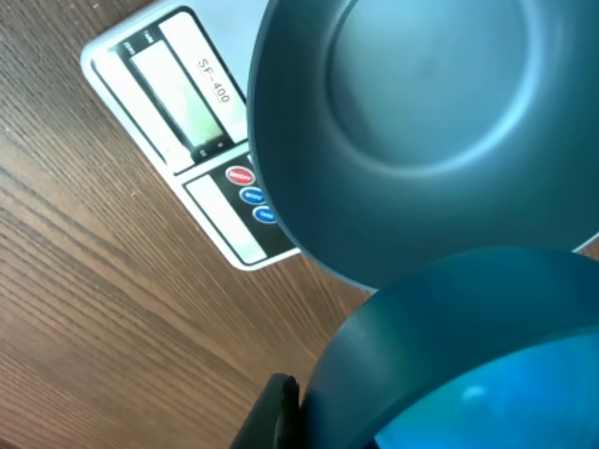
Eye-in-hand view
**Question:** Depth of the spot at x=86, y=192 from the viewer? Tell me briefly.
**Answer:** The depth is 26.6 centimeters.

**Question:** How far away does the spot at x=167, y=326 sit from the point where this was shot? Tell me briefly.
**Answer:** Estimated at 32.7 centimeters.

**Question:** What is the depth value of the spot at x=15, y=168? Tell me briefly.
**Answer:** Close to 25.3 centimeters.

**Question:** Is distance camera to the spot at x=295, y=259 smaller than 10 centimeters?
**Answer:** no

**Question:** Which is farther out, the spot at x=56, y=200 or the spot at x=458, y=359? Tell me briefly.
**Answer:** The spot at x=56, y=200 lies farther out.

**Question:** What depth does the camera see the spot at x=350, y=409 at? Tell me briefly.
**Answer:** Looks like 6.9 centimeters.

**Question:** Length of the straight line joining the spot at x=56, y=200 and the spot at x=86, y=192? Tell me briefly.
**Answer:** Around 1.8 centimeters, point to point.

